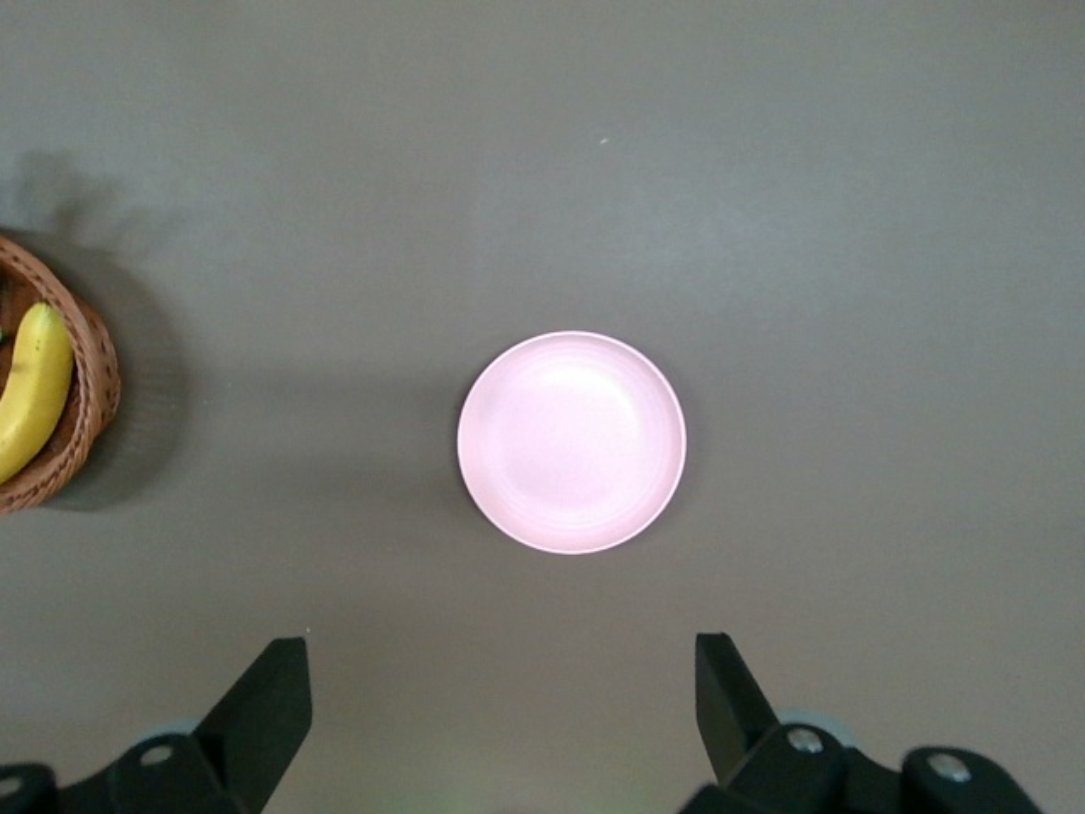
Say how far the pink plate located at 570,423 is from the banana located at 36,390. Give it in cm. Roughly is fine. Return JSON. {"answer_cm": 45}
With the gripper opened to 30 cm, will the pink plate fit between the fingers? Return JSON. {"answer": true}
